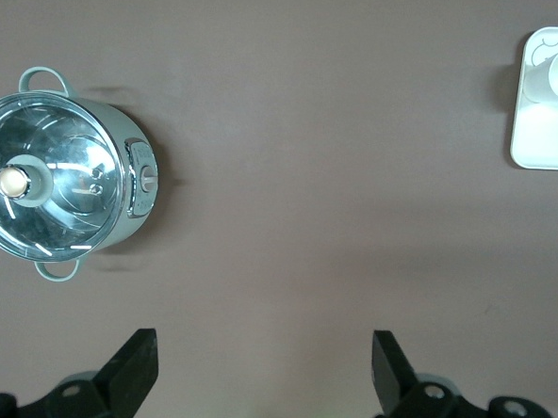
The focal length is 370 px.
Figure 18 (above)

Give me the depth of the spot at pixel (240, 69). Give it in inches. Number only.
24.0
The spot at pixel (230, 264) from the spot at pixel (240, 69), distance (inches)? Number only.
13.3
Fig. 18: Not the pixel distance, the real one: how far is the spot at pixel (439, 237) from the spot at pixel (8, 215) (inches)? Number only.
27.3
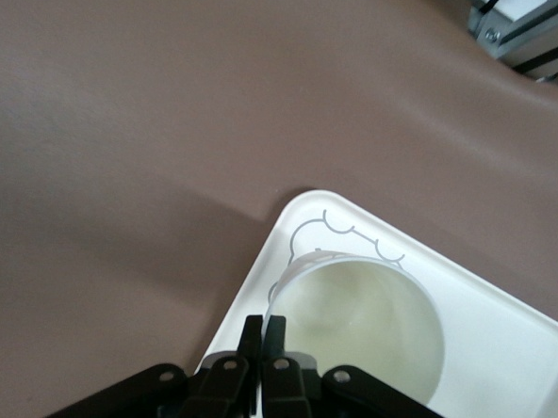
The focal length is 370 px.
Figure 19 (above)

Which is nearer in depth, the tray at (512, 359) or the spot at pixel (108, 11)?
spot at pixel (108, 11)
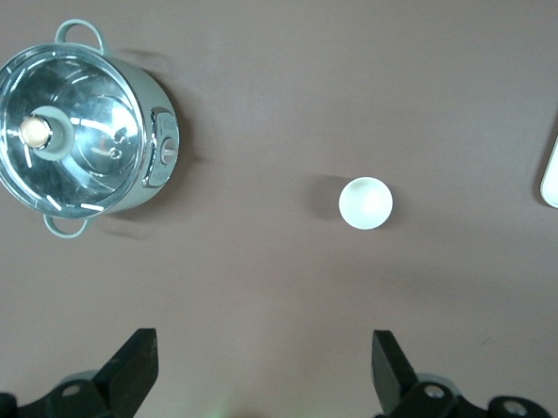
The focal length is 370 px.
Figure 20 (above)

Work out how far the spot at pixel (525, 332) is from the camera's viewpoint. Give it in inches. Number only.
24.2
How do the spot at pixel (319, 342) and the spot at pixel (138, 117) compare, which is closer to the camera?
spot at pixel (138, 117)
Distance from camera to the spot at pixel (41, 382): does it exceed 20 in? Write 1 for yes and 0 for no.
1
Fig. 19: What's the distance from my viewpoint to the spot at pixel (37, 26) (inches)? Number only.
10.0
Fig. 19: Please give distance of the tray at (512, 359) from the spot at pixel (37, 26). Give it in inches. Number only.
17.7
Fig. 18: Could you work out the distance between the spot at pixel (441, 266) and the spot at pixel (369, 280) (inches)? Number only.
5.1
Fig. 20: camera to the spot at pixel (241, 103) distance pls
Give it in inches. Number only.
24.1
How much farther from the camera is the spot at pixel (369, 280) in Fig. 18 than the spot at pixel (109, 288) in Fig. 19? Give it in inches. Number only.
15.1
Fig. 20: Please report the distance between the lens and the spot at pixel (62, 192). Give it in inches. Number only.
22.5
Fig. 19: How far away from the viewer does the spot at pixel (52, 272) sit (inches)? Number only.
10.1
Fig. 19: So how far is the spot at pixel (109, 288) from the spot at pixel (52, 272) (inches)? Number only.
1.6
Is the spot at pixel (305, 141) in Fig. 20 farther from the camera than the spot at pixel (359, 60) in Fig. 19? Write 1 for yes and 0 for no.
1
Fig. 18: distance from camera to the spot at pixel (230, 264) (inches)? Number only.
25.9
